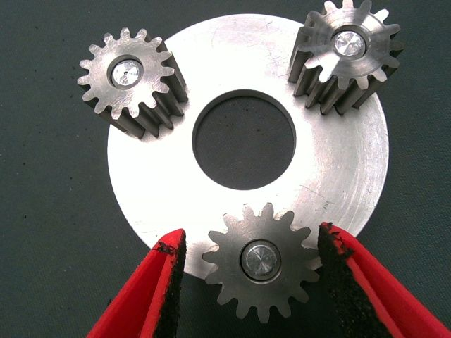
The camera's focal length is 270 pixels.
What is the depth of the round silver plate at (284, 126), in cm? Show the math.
True size ≈ 13.3 cm
Endpoints: (111, 175), (378, 101)
Size in pixels = √((378 - 111)² + (175 - 101)²) = 277 px
Depth = focal length × true size / size in pixels = 270 × 13.3 / 277 = 13.0 cm
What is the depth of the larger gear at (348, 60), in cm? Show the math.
True size ≈ 4.1 cm
Endpoints: (307, 18), (376, 88)
Size in pixels = √((376 - 307)² + (88 - 18)²) = 98 px
Depth = focal length × true size / size in pixels = 270 × 4.1 / 98 = 11.3 cm
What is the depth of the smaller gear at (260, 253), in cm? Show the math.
True size ≈ 3.6 cm
Endpoints: (259, 215), (262, 322)
Size in pixels = √((262 - 259)² + (322 - 215)²) = 107 px
Depth = focal length × true size / size in pixels = 270 × 3.6 / 107 = 9.1 cm
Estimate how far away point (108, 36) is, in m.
0.12
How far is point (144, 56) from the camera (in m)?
0.11
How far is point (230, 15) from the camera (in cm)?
14.1
